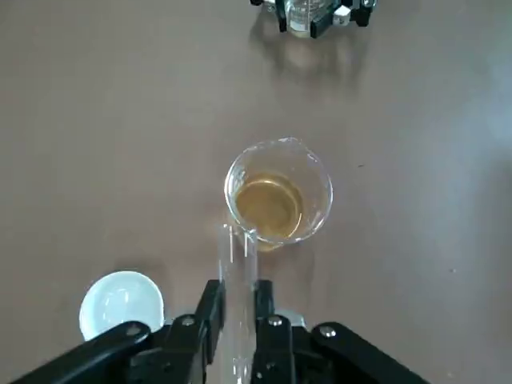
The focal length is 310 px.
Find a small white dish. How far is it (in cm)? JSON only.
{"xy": [122, 303], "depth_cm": 26.1}
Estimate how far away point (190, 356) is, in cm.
8.6
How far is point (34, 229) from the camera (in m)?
0.287
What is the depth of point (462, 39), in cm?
41.7
